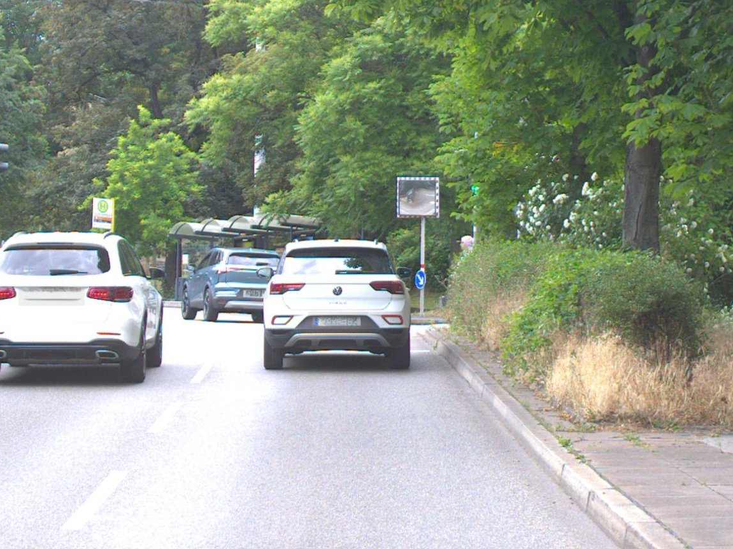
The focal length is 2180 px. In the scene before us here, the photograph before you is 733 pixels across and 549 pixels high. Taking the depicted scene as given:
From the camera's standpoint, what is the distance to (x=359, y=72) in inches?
2146

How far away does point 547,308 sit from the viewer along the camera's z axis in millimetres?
22752

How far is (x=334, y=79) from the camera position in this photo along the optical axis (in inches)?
2277

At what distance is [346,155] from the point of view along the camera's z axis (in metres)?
58.2

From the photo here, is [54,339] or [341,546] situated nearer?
[341,546]

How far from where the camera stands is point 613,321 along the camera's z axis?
19340 millimetres

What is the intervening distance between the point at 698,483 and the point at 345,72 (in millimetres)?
42512

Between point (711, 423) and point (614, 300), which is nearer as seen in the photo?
point (711, 423)

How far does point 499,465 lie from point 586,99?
54.3ft

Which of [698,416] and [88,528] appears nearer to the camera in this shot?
[88,528]

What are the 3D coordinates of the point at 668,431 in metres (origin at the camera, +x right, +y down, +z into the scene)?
(2.28, 1.18, 16.52)

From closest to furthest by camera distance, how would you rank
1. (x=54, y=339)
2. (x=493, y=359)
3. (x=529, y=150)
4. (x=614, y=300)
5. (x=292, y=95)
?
(x=614, y=300) → (x=54, y=339) → (x=493, y=359) → (x=529, y=150) → (x=292, y=95)

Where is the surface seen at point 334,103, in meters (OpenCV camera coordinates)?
(-0.92, -4.80, 61.47)

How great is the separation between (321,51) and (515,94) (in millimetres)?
25409

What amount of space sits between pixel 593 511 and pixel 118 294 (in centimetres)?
1044

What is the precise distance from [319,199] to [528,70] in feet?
101

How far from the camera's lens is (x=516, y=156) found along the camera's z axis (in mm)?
34175

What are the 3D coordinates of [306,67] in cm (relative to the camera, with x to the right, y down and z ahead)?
(-160, -547, 5806)

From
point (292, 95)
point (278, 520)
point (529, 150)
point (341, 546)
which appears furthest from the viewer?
point (292, 95)

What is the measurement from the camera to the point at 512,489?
14.2 m

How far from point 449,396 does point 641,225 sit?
19.9ft

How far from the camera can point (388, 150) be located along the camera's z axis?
56349 millimetres

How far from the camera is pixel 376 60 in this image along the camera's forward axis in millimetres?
54716
